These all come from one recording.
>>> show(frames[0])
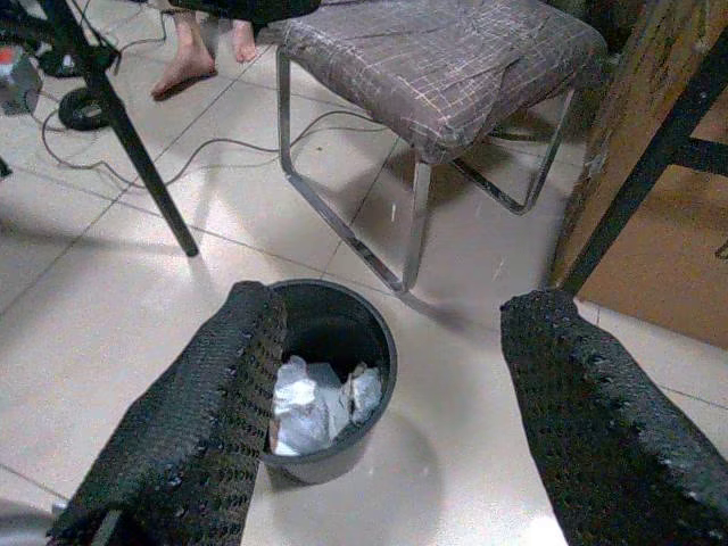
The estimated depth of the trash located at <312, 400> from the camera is 66.7 cm.
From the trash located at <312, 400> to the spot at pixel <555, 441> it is 62.0 cm.
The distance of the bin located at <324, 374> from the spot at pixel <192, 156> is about 66.9 cm.
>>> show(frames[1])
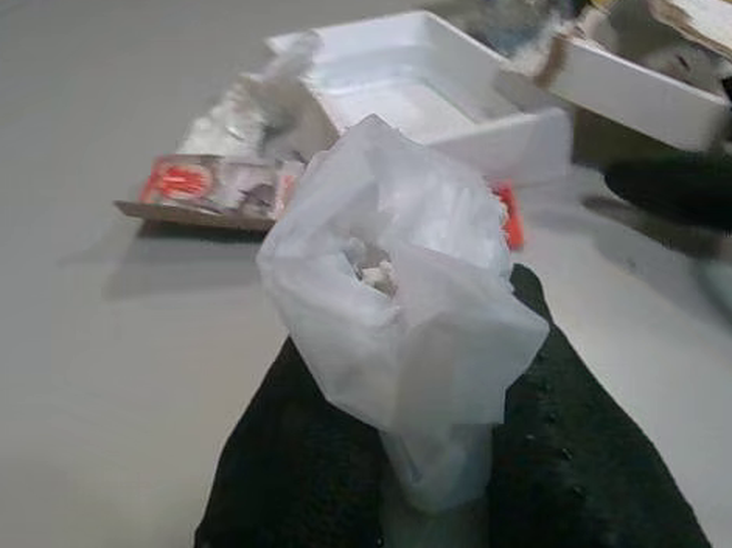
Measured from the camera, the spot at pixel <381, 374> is 6.3 cm away.
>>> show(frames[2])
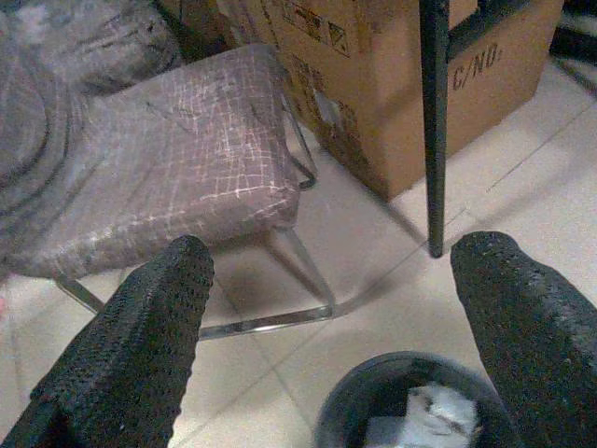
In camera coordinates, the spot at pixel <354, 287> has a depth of 79.8 cm.
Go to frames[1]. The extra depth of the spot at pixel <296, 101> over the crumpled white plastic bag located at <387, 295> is 22.5 cm.
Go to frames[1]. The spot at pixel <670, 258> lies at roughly 23.0 cm from the camera.
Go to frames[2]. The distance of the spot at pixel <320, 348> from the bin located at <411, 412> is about 23.7 cm.
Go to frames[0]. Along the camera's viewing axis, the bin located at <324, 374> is 74.0 cm out.
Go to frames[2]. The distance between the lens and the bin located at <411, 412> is 55.7 cm.
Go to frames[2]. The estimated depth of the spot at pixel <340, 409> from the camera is 50.8 cm.
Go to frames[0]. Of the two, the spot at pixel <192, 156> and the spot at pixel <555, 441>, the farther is the spot at pixel <192, 156>.
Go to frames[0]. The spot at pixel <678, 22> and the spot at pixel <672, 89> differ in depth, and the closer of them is the spot at pixel <672, 89>.
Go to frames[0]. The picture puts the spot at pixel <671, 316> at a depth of 80.8 cm.
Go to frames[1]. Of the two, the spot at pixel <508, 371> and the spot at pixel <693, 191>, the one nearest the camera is the spot at pixel <508, 371>.
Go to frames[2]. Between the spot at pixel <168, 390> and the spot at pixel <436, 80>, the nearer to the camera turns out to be the spot at pixel <168, 390>.
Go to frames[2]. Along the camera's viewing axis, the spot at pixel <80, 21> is 91.5 cm out.
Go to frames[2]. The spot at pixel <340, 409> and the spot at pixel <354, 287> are 31.7 cm apart.
